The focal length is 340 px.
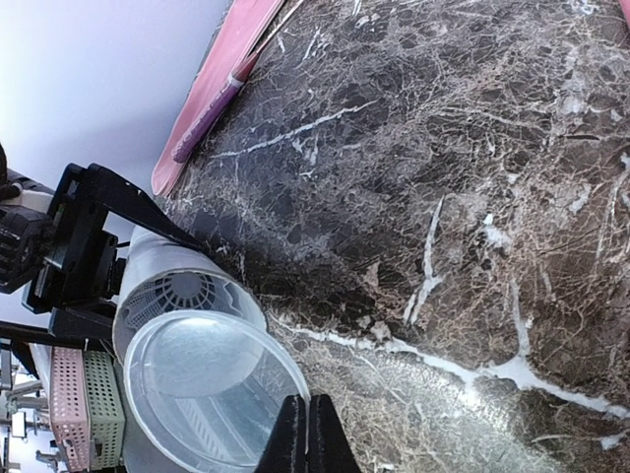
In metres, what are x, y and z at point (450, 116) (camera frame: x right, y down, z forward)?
(0.086, -0.071, 0.180)

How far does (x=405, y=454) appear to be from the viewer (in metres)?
0.156

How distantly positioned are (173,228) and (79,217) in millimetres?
62

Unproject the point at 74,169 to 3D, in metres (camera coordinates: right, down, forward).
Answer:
(-0.145, -0.042, 0.174)

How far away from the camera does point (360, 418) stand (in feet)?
0.606

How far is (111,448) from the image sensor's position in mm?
559

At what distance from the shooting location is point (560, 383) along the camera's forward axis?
0.357 feet

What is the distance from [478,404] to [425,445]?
39mm

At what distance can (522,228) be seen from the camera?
13.9cm

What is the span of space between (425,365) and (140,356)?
0.138 meters

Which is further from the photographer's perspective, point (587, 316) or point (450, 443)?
point (450, 443)

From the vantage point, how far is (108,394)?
599 millimetres

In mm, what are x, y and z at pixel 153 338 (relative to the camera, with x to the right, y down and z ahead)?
(-50, 33, 100)

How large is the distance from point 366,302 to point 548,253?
11.0 centimetres

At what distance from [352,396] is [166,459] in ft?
1.256

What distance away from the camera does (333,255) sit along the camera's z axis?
0.232 meters

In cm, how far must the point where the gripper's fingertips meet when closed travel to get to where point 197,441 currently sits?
4.7

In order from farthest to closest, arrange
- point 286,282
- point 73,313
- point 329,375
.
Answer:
point 286,282 > point 329,375 > point 73,313

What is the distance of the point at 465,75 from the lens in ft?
0.572

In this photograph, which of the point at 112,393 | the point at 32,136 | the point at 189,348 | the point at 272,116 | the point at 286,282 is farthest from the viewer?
the point at 112,393

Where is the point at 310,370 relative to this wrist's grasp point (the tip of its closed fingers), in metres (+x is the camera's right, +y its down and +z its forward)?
(0.003, 0.041, 0.131)

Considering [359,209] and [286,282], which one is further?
[286,282]

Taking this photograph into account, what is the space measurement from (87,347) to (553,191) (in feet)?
2.920

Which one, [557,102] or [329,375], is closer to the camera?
[557,102]

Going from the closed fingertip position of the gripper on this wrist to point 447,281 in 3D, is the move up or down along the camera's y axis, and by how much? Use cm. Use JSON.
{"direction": "up", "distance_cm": 2.9}

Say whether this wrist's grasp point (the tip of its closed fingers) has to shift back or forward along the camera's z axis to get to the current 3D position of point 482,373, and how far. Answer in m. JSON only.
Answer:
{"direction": "forward", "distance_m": 0.045}

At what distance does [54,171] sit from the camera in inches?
21.69
